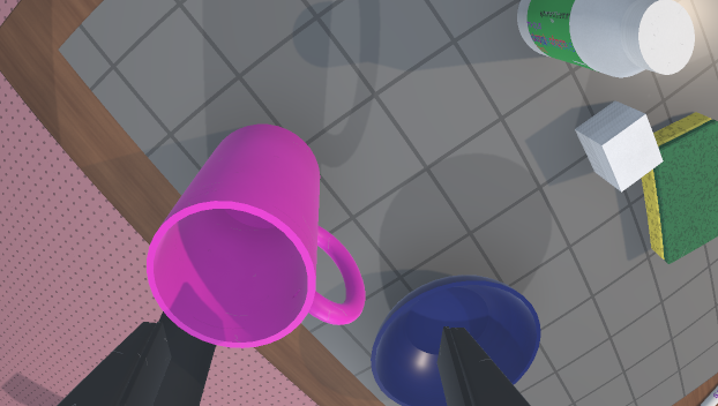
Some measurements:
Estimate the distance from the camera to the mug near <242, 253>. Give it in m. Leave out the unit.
0.260

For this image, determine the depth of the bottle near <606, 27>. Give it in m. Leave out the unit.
0.171

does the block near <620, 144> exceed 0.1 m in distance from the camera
yes

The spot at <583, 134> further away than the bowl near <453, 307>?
no

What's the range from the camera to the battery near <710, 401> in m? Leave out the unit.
0.399

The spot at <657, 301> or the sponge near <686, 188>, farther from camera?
spot at <657, 301>

